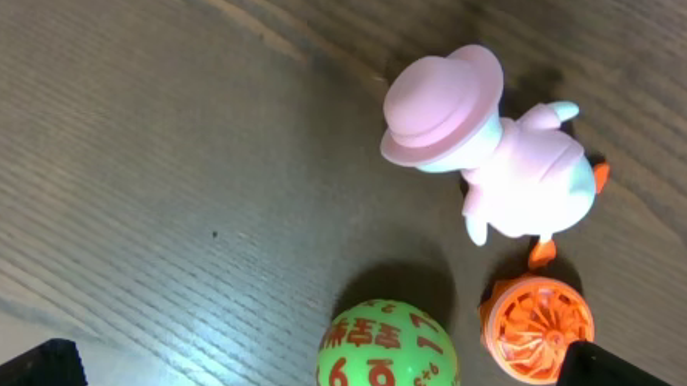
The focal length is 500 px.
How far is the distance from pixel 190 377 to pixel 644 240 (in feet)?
0.83

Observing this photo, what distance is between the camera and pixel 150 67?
0.863ft

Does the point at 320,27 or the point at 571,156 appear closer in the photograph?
the point at 571,156

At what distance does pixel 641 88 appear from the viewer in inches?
10.86

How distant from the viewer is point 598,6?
0.27 meters

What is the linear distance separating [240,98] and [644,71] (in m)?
0.22

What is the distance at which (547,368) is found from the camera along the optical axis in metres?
0.25

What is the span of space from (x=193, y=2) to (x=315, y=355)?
0.660 ft

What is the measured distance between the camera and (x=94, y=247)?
10.34 inches

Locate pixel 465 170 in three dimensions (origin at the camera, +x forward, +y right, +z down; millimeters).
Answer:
(245, 58, -11)

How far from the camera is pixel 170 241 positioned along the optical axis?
265 mm

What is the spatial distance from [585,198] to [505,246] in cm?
5.4

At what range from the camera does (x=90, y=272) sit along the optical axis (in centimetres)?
26.3

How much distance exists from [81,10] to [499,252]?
261 mm

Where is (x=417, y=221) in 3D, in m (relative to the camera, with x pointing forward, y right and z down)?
(0.271, 0.039, 0.015)

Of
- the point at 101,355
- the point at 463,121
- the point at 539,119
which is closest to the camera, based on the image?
the point at 463,121

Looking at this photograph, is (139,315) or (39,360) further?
(139,315)

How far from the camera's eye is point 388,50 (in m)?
0.27

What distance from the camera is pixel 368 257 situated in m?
0.27

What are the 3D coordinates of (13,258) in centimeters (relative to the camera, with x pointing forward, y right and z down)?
(26.0, -18.0, 3.6)

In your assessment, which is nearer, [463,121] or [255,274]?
[463,121]

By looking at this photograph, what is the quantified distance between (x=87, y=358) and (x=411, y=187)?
19.9cm

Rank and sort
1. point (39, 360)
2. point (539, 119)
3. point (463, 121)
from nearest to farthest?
1. point (39, 360)
2. point (463, 121)
3. point (539, 119)
